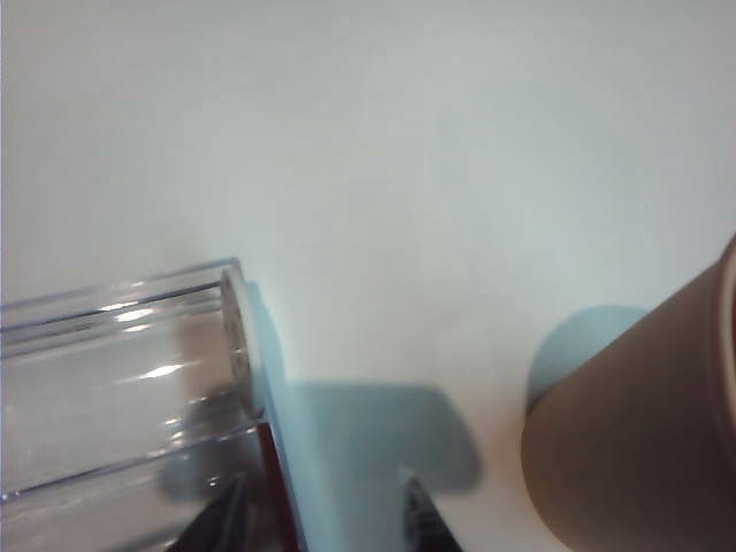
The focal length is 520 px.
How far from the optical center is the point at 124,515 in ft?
0.423

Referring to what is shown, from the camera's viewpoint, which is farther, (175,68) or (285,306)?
(175,68)

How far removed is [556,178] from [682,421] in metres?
0.132

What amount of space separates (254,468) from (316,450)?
1.7cm

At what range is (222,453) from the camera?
0.138 meters

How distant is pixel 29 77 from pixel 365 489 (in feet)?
0.565

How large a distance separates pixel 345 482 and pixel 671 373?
0.090 metres

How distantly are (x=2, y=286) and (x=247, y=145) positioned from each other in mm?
84

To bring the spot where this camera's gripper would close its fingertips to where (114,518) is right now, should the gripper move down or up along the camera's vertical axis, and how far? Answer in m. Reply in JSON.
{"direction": "down", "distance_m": 0.022}

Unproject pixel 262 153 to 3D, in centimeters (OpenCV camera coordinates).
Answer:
(-3.8, -4.1, 17.9)

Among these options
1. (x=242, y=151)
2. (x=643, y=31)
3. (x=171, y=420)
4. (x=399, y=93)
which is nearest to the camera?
(x=171, y=420)

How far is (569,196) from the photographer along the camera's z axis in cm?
19.2

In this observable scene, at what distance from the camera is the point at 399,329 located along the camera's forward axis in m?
0.161

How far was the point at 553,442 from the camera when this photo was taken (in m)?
0.132

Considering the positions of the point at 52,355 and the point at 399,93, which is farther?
the point at 399,93

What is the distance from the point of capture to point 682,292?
0.301 ft

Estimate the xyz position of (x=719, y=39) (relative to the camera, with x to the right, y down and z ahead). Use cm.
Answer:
(15.9, -10.8, 24.1)

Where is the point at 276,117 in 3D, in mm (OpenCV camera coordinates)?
(-35, -56, 187)

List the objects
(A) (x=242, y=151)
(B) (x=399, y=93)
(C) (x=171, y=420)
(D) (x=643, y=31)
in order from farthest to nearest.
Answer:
(D) (x=643, y=31)
(B) (x=399, y=93)
(A) (x=242, y=151)
(C) (x=171, y=420)

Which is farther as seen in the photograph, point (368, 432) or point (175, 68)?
point (175, 68)

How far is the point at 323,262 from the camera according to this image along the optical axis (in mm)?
166

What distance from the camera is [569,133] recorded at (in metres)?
0.204

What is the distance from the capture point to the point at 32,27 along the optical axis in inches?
7.30

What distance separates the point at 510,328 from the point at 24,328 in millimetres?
141

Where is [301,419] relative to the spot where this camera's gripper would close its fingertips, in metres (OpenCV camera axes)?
(-0.011, 0.003, 0.050)

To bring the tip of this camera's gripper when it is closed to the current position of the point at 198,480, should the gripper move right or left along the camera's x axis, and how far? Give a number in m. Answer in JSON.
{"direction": "left", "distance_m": 0.036}

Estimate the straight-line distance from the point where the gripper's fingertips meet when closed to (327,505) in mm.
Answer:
49
